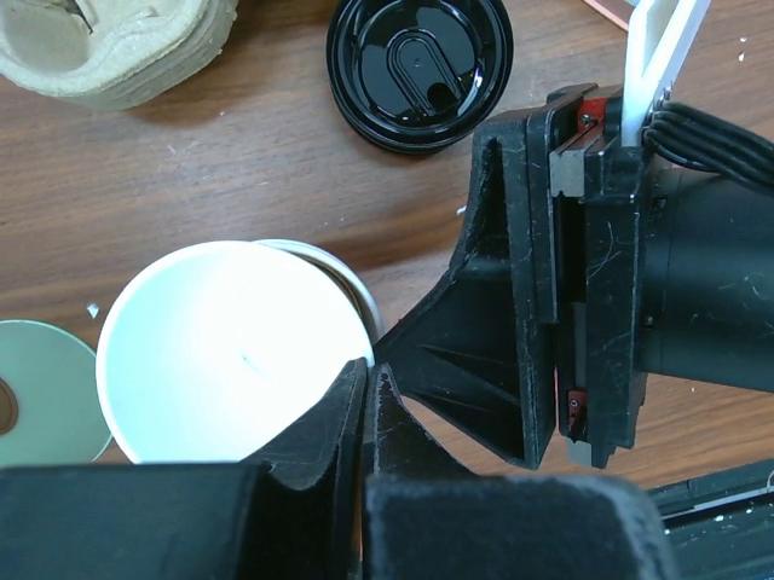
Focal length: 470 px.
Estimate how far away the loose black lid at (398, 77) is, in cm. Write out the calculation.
Actual size: about 9.0 cm
Edges: (329, 77), (508, 77)
Size in pixels = 508 - 329 = 179 px
Distance from the camera = focal length * actual size / size in pixels = 470 * 9.0 / 179 = 23.6 cm
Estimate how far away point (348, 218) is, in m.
0.286
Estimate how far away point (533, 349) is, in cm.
12.1
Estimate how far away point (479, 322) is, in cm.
14.4
